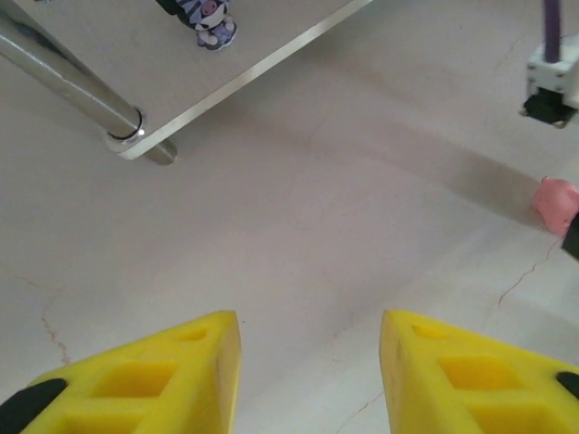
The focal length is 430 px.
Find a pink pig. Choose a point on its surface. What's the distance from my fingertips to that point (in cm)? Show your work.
Where the fingertips would meet: at (309, 331), depth ≈ 9.4 cm
Pink pig: at (557, 200), depth ≈ 29.7 cm
Ahead = object depth - fingertip depth = 29.7 - 9.4 = 20.3 cm
Right of the fingertips ≈ 17.8 cm
Down from the fingertips ≈ -1.6 cm
Distance = sqrt(ahead^2 + right^2 + down^2) = sqrt(20.3^2 + 17.8^2 + (-1.6)^2) = 27.0 cm
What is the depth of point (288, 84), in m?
0.379
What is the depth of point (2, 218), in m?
0.375
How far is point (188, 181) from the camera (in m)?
0.363
